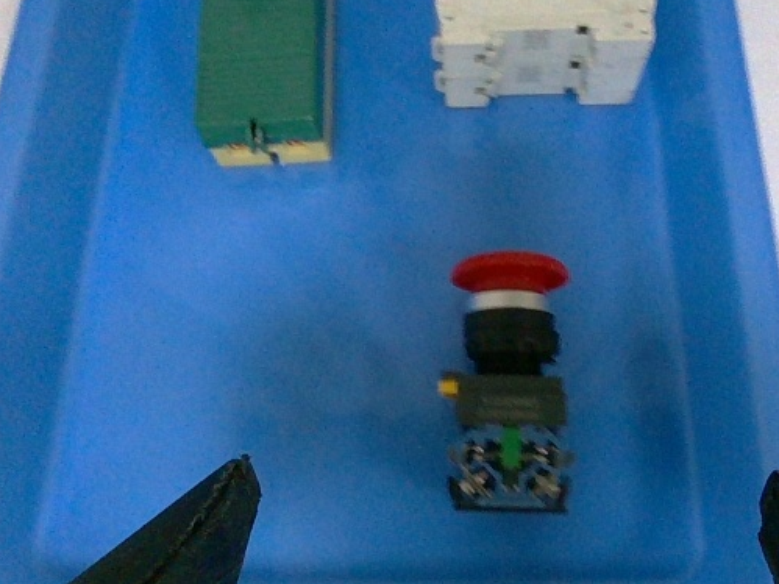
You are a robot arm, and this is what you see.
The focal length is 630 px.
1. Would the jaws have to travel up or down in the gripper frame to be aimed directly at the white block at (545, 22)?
up
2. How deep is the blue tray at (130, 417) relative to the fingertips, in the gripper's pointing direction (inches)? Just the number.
3.6
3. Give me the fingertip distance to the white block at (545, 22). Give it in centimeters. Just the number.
16.3
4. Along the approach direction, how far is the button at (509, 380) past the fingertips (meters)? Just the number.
0.069
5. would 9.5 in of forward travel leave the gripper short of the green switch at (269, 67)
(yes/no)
no
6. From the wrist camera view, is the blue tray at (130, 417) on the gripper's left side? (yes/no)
yes
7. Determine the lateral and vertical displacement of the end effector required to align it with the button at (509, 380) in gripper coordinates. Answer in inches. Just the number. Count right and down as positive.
0.4, 1.2
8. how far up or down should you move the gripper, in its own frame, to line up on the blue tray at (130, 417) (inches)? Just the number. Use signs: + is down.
2.4
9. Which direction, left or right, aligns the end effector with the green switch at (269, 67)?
left
